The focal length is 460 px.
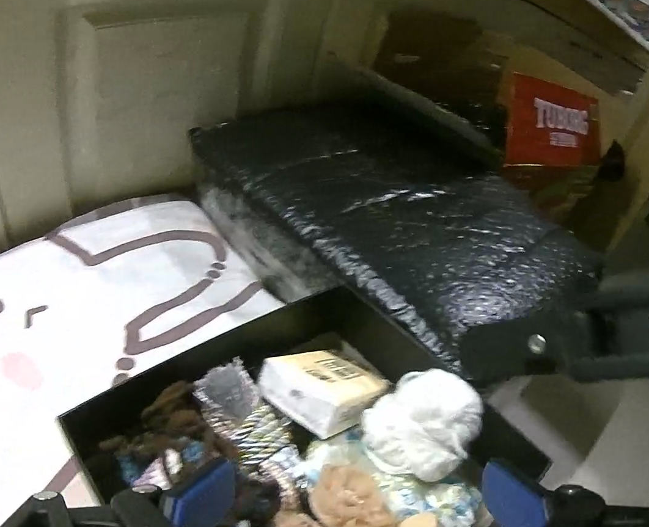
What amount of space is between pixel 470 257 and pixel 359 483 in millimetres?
196

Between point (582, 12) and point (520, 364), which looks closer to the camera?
point (520, 364)

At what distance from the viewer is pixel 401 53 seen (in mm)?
551

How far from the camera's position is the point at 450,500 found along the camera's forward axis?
216 millimetres

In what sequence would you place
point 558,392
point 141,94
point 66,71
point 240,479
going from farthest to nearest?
point 558,392 → point 141,94 → point 66,71 → point 240,479

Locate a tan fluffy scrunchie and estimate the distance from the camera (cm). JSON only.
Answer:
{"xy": [341, 518], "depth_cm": 17.8}

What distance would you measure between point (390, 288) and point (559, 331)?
204 mm

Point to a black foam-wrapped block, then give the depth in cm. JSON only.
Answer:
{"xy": [409, 219], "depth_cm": 34.9}

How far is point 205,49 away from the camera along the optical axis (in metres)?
0.400

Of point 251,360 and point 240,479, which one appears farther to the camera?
point 251,360

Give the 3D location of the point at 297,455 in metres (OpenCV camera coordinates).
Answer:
(-0.016, 0.103, 0.230)

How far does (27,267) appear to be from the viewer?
0.342m

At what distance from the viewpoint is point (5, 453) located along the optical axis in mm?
218

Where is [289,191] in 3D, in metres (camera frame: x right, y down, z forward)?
(-0.027, -0.058, 0.359)

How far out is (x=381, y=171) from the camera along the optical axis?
397 mm

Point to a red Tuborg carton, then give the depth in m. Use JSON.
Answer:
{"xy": [552, 127], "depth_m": 0.498}

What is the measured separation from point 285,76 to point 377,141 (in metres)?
0.139

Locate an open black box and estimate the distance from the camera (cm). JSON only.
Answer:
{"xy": [238, 335], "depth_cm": 25.4}

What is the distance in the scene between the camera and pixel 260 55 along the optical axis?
44.5 centimetres

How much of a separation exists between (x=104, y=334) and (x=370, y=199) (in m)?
0.229

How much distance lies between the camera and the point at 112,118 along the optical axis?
38.0 centimetres
